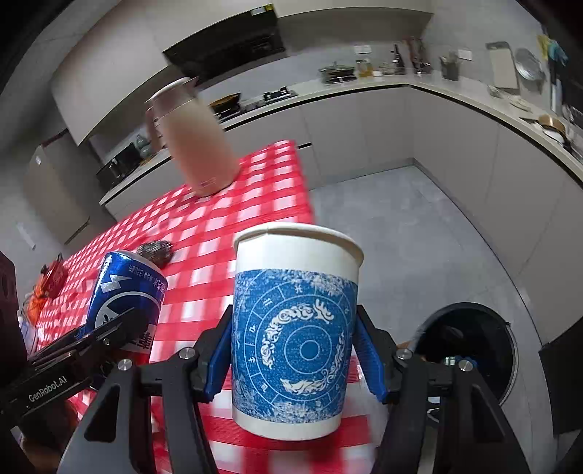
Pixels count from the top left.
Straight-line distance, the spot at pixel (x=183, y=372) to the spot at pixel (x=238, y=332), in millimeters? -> About 27mm, straight-line.
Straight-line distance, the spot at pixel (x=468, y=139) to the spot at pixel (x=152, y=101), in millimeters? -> About 1451mm, straight-line.
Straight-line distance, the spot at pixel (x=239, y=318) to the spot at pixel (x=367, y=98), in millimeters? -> About 1779mm, straight-line.
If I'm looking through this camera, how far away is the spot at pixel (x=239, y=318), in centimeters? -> Depth: 8.2cm.
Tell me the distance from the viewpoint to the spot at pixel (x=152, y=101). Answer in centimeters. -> That's 30.7cm.
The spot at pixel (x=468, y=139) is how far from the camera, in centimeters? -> Somewhere near 87.1cm.
